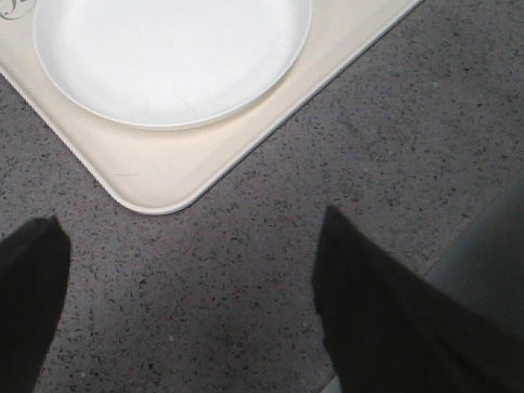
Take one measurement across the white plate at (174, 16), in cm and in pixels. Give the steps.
True span ≈ 18.2 cm
Opposite edges: (35, 20), (310, 20)
Span in the image = 310 − 35 = 275 px
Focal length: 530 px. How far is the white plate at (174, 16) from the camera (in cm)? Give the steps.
Distance = focal length × true span ÷ span in the image = 530 × 18.2 ÷ 275 = 35.1 cm
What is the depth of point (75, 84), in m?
0.34
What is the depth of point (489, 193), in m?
0.29
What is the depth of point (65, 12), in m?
0.37
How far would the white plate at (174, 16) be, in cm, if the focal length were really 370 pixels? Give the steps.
Distance = focal length × true span ÷ span in the image = 370 × 18.2 ÷ 275 = 24.5 cm
